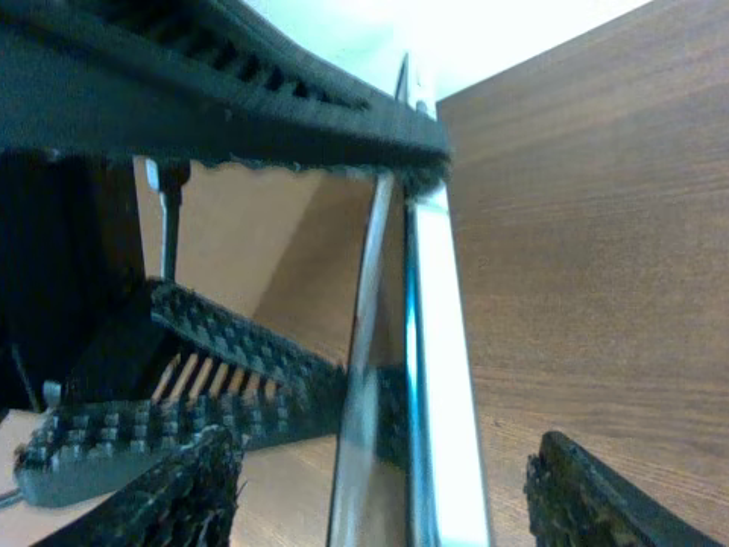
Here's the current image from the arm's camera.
[request] Guess how far the spot at x=225, y=438 is from the lens. [centimetres] Leave out the unit.
[reply] 9.2
[request] Please determine how far apart the spot at x=205, y=497 and the spot at x=158, y=134 are. [centimetres] Leave out the unit.
[reply] 5.8
[request] What's nearer the camera in this picture, the spot at x=503, y=50 or the spot at x=205, y=497?
[reply] spot at x=205, y=497
[request] Determine whether the spot at x=404, y=143 is positioned at a distance of less than 3 centimeters from the camera. Write 1 for yes and 0 for no.
[reply] 0
[request] Please tell me the depth of the spot at x=658, y=448 as seen from the camera. [centimetres] Leave out the unit.
[reply] 27.1
[request] What's the depth to the spot at x=158, y=134 (centimetres)? Leave out the unit.
[reply] 6.7
